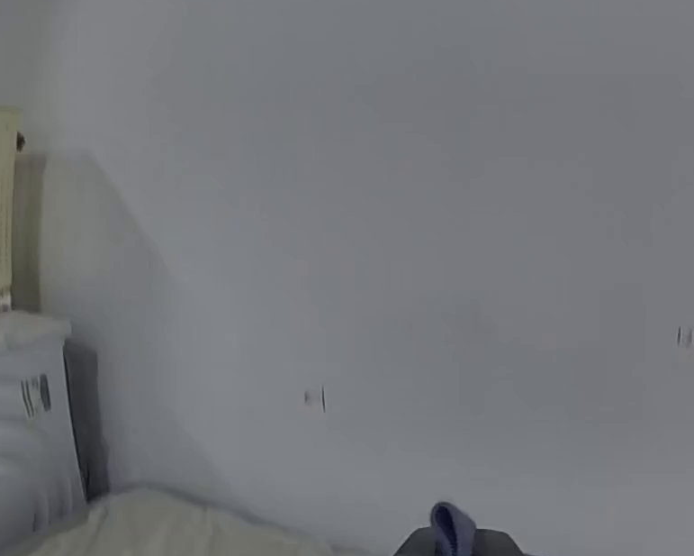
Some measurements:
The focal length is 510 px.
Which is farther away in this picture, the surface at (330, 368) or the surface at (628, 344)? Answer in a sentence.
Answer:
Of the surface at (330, 368) and the surface at (628, 344), the one with the larger depth is the surface at (330, 368).
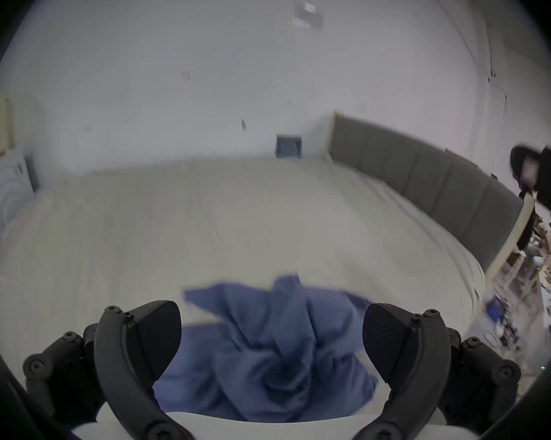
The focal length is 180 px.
Which is farther away in this picture, the surface at (208, 77) or the surface at (317, 151)? Answer in a sentence.
Answer:
Of the surface at (208, 77) and the surface at (317, 151), the one with the larger depth is the surface at (317, 151).
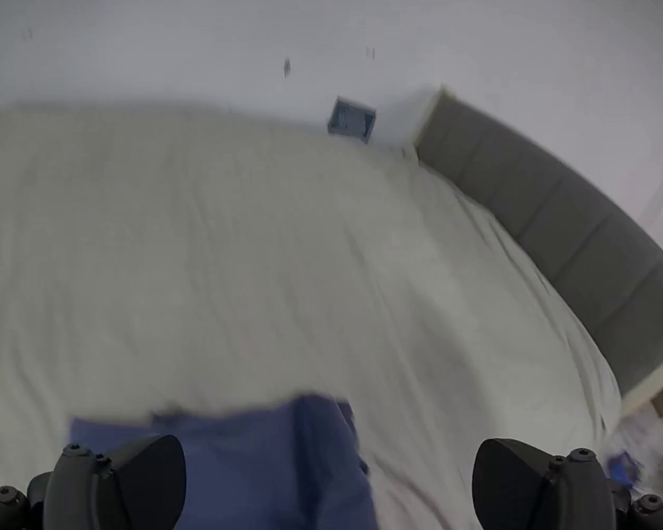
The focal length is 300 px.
Which is farther away in this picture, the surface at (199, 478) or the surface at (315, 223)? Answer in a sentence.
Answer:
Of the surface at (199, 478) and the surface at (315, 223), the one with the larger depth is the surface at (315, 223).
